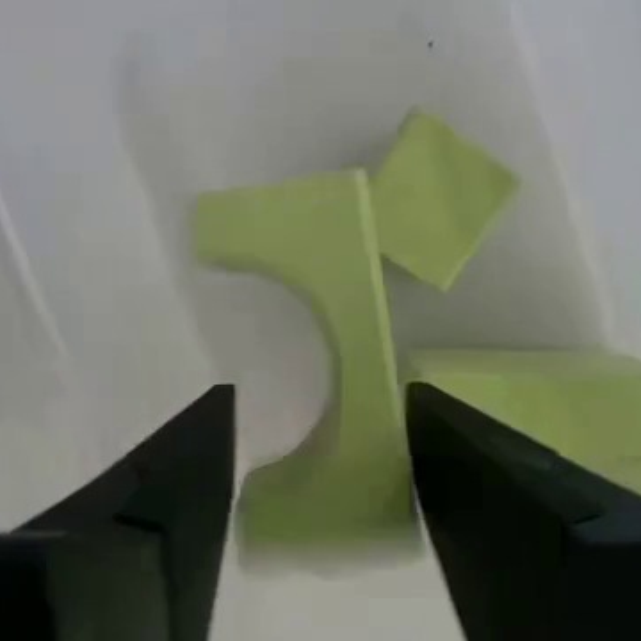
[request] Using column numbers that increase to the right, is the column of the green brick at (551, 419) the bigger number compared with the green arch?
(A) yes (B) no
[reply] A
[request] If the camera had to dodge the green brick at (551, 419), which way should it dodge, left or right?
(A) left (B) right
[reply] A
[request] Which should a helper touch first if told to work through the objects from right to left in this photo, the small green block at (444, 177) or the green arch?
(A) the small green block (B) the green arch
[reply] A
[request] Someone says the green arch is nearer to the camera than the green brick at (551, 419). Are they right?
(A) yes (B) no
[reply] A
